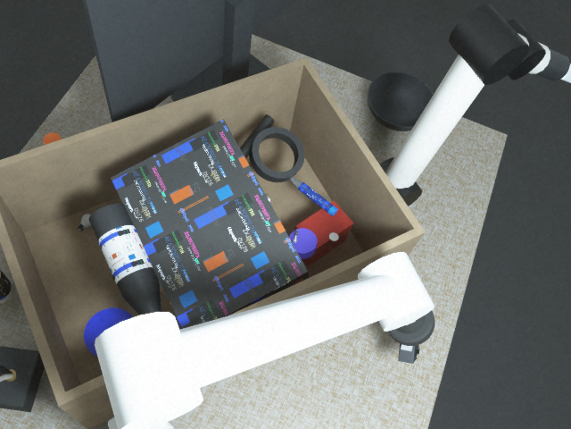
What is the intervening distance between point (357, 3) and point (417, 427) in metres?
1.831

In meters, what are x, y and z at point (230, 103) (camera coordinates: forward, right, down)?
(1.077, -0.101, -0.204)

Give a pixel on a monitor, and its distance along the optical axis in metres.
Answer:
[173,47], 1.031 metres

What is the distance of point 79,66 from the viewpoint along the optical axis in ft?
6.793

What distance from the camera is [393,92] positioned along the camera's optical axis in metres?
1.351

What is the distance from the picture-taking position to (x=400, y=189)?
1061 millimetres

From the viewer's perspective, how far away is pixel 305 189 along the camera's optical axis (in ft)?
3.626

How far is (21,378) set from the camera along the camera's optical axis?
3.075 ft

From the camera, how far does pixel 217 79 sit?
131.4 cm

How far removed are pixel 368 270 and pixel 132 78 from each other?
522 millimetres

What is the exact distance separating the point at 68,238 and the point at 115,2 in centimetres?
46.9

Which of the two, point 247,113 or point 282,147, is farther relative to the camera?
point 282,147

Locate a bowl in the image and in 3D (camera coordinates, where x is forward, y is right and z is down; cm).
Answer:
[398,100], at (135.4, 26.0, -26.3)

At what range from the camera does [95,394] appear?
2.648 feet

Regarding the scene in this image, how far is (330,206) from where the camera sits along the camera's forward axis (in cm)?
109.2

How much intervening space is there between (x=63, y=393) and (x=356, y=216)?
1.994ft

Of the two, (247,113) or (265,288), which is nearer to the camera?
(265,288)

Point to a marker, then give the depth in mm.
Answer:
[315, 197], 1099 mm

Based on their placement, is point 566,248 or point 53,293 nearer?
point 53,293

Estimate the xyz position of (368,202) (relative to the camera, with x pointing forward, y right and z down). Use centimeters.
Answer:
(106.4, 15.1, -2.2)
